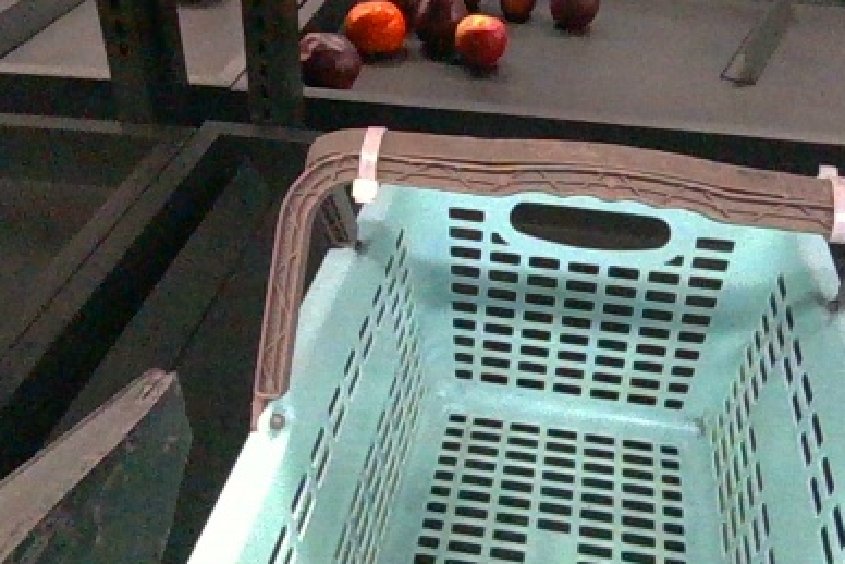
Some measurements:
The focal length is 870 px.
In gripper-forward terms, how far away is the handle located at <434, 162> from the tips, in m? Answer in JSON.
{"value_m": 0.267}

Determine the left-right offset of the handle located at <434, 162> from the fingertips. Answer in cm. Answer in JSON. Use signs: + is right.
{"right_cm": -1.7}

